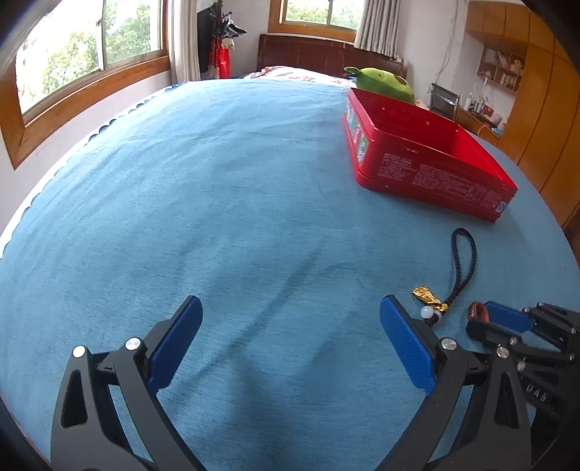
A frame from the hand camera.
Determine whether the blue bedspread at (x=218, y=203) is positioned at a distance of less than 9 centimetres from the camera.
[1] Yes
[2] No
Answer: 2
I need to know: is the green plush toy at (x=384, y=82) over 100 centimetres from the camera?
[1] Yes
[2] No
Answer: 2
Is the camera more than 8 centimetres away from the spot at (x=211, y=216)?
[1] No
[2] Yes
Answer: 2
